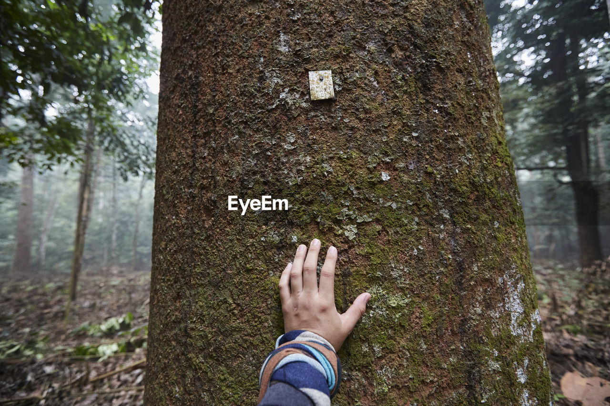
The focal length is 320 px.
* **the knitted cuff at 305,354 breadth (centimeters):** 11.5
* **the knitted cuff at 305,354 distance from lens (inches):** 19.4
